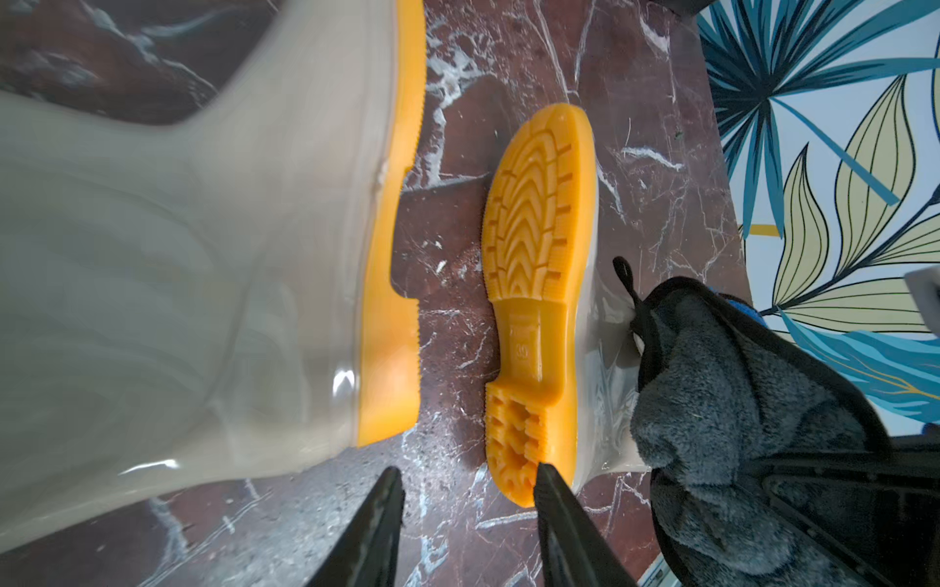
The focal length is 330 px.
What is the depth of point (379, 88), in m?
0.130
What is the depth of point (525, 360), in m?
0.214
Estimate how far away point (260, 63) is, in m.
0.124
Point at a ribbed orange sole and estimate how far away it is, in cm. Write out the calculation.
Position in the image: (543, 192)
Edges: (516, 503), (548, 107)
Apparent size = sqrt((548 - 516)^2 + (503 - 107)^2) = 397 px
Actual size ≈ 23.5 cm
Depth = focal length * actual size / apparent size = 330 * 23.5 / 397 = 19.5 cm
